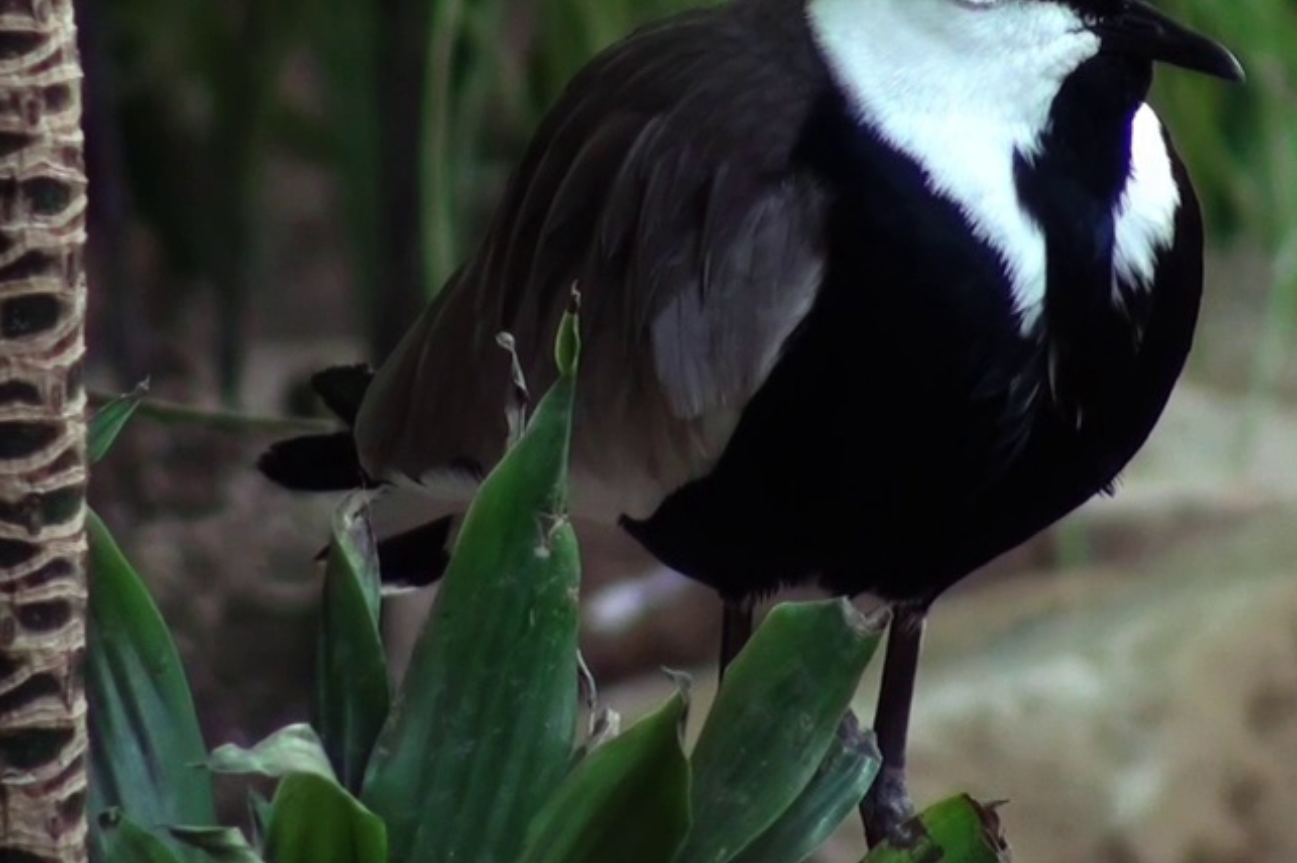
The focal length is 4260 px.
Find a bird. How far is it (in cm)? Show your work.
Location: (832, 275)
Edges: (390, 575), (1189, 27)
Span in pixels = sqrt((1189 - 390)^2 + (575 - 27)^2) = 969 px
Actual span: about 19.5 cm
Distance from the camera = focal length * actual span / span in pixels = 4260 * 19.5 / 969 = 85.7 cm
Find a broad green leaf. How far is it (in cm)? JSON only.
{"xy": [489, 688], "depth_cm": 86.0}
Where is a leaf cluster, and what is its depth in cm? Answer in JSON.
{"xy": [325, 809], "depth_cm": 81.9}
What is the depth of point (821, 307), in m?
0.846
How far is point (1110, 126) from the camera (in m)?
0.849
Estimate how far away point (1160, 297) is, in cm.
85.2
